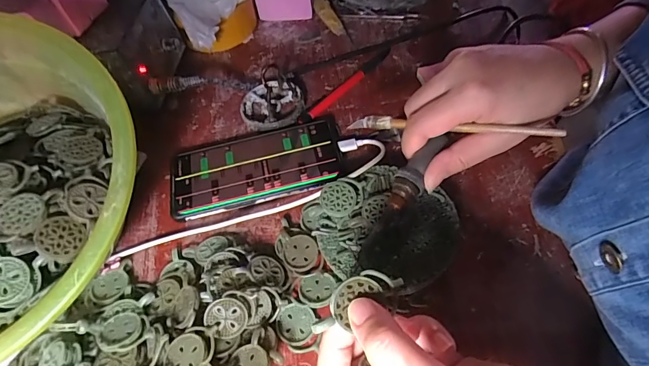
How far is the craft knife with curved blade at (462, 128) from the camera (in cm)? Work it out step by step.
Edge pixels: (353, 121), (564, 129)
Actual size parallel to the image plane ≈ 15.7 cm
Size in the image = sqrt((564 - 353)^2 + (129 - 121)^2) = 211 px
Focal length ≈ 390 px
Depth = focal length * actual size / size in the image = 390 * 15.7 / 211 = 29.0 cm
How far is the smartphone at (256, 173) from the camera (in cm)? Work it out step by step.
Edge pixels: (171, 194), (341, 151)
Actual size parallel to the image plane ≈ 17.1 cm
Size in the image = sqrt((341 - 171)^2 + (194 - 151)^2) = 175 px
Depth = focal length * actual size / size in the image = 390 * 17.1 / 175 = 38.1 cm
